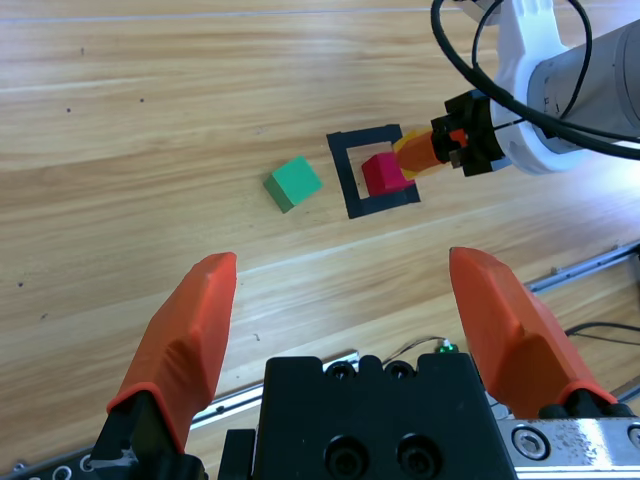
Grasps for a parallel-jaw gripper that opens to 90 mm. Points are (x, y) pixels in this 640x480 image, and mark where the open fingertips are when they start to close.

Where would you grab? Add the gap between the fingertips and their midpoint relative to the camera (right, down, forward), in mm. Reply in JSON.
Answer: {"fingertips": [[256, 185], [321, 192]], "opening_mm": 73, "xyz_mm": [-32, -58, 425]}

